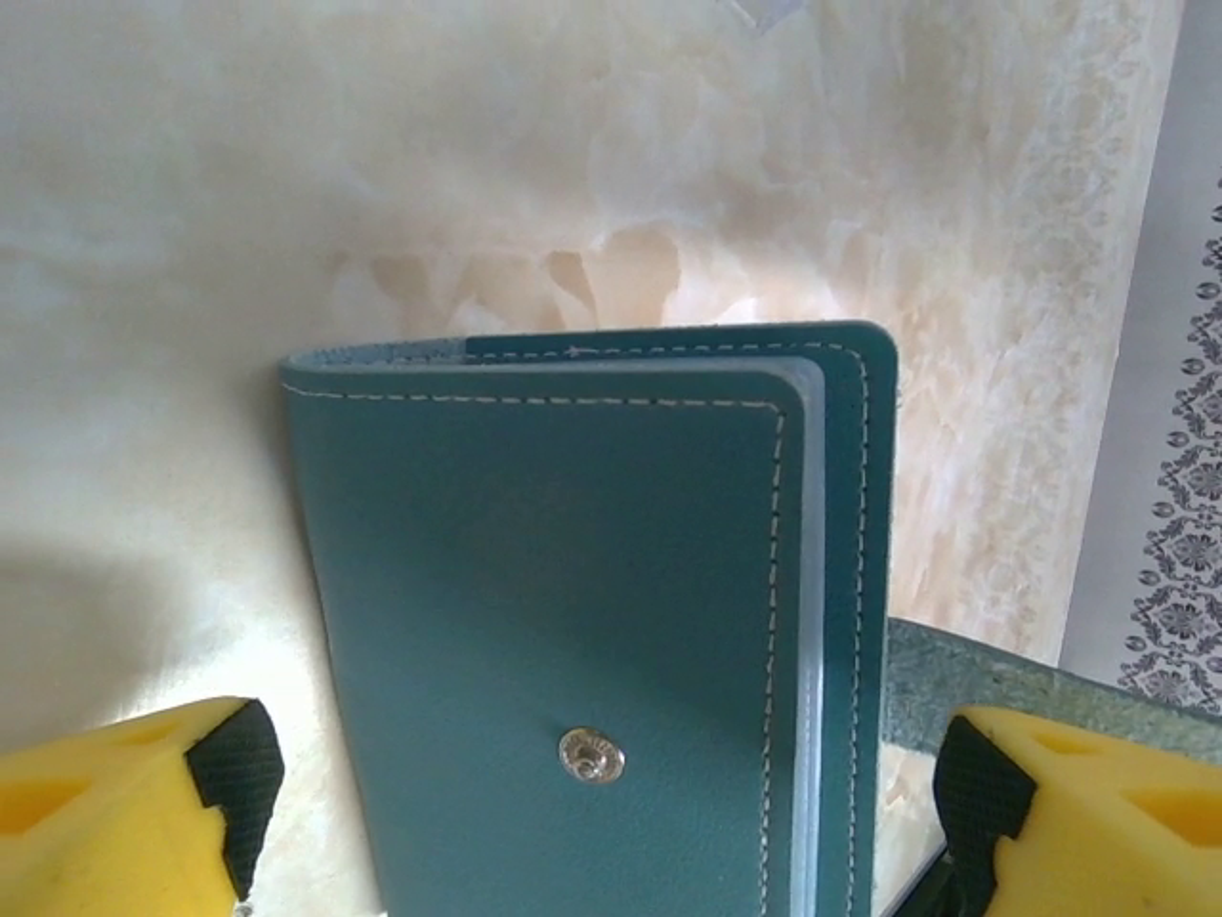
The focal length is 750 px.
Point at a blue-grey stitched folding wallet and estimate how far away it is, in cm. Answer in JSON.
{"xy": [600, 549], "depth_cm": 8.8}
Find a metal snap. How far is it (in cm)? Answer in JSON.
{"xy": [592, 759], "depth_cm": 10.0}
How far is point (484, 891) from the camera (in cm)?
11.9
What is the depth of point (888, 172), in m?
0.235
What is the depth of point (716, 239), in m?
0.175
